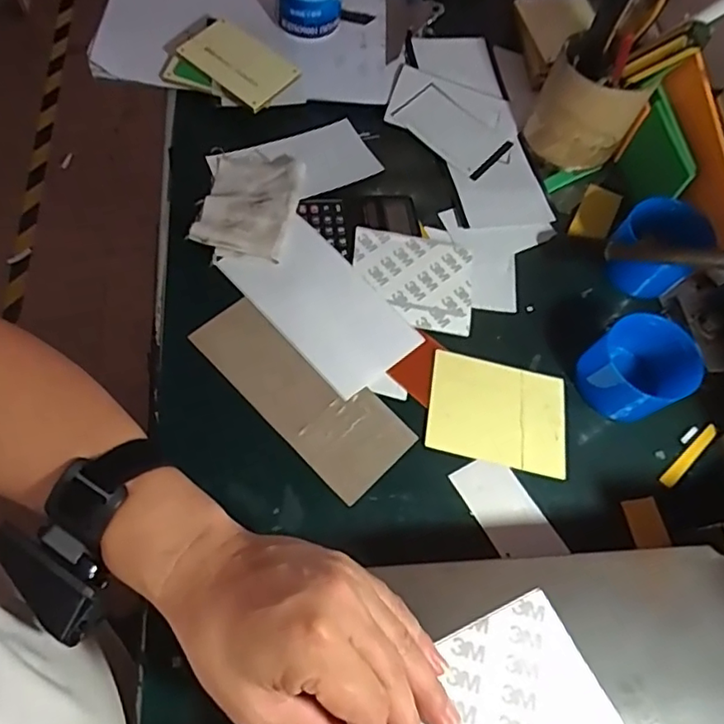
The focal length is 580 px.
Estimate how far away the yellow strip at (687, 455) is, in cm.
41.8
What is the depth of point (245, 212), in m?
0.476
